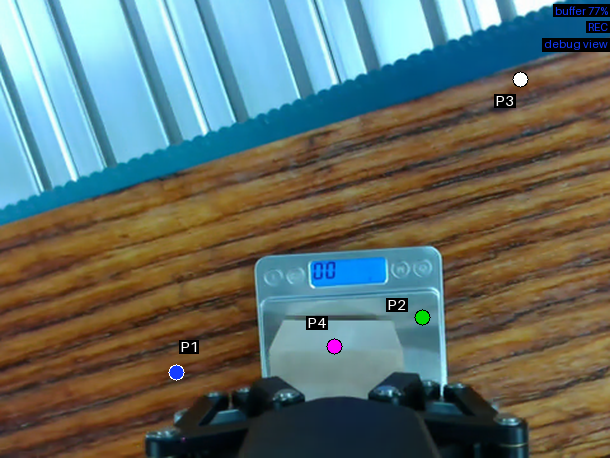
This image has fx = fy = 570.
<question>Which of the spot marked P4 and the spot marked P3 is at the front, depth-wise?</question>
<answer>the spot marked P4</answer>
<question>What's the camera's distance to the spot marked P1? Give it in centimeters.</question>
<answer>It's 34 cm away.</answer>
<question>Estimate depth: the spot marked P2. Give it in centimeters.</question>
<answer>32 cm or so.</answer>
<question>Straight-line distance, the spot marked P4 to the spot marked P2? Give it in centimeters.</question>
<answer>Roughly 10 cm in a straight line.</answer>
